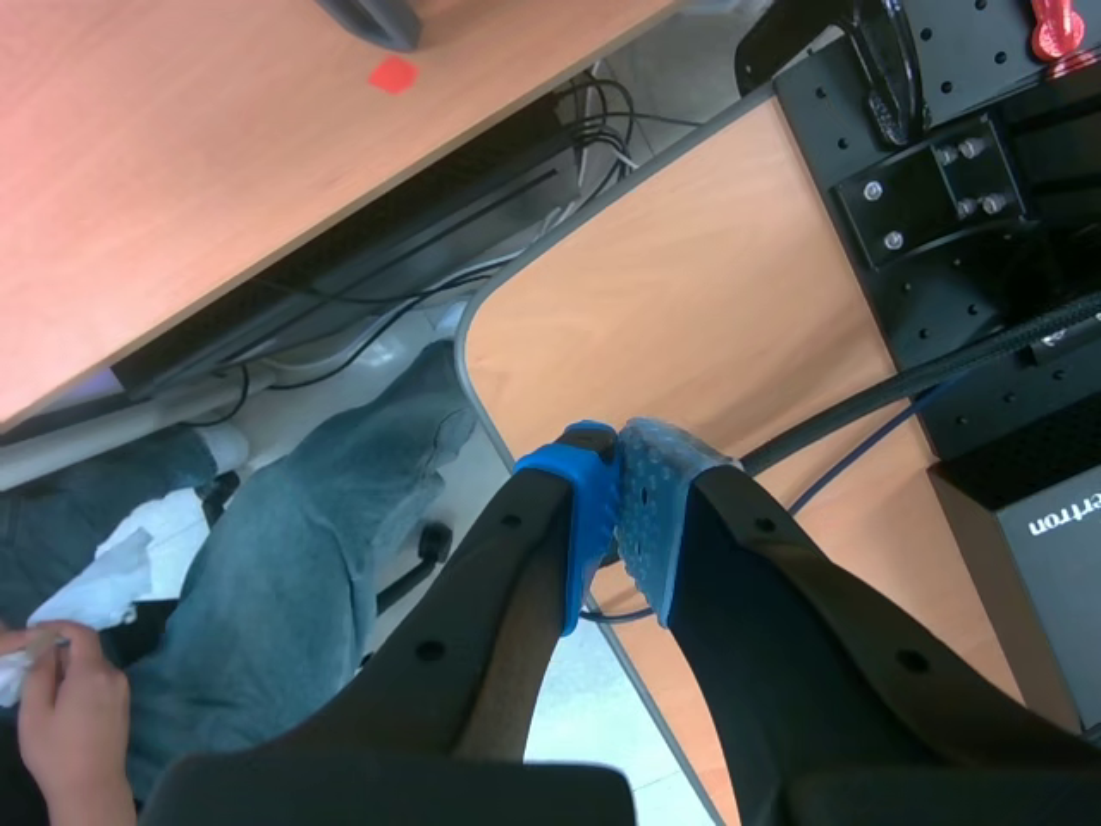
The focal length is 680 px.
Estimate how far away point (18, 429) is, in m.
0.656
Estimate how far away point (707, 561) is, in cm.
9.9
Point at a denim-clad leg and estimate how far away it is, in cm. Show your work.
Position in the image: (269, 627)
Edge pixels: (216, 525), (372, 618)
Size in the image = sqrt((372 - 216)^2 + (618 - 525)^2) = 182 px
Physical size ≈ 20.2 cm
Depth = focal length * physical size / size in the image = 680 * 20.2 / 182 = 75.5 cm
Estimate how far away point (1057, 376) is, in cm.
40.3
